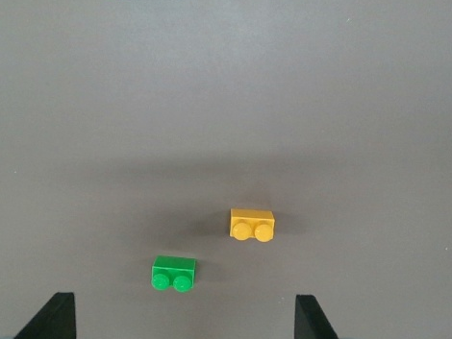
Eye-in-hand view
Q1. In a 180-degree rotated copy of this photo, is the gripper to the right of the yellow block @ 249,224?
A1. yes

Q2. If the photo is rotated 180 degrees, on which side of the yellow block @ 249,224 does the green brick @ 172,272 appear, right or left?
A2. right

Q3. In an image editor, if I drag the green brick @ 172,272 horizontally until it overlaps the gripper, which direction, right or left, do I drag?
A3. right

